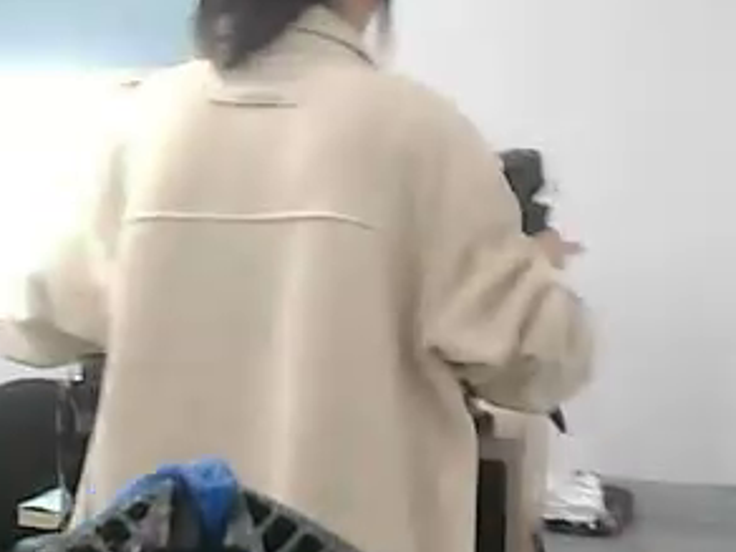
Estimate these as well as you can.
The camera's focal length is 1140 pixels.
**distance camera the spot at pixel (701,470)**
184 cm

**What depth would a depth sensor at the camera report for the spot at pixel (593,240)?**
188 cm

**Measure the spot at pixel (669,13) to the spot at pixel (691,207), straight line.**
30 cm

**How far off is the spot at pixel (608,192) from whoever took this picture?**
187 cm

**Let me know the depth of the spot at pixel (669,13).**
183 cm

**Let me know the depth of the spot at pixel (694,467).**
184 cm

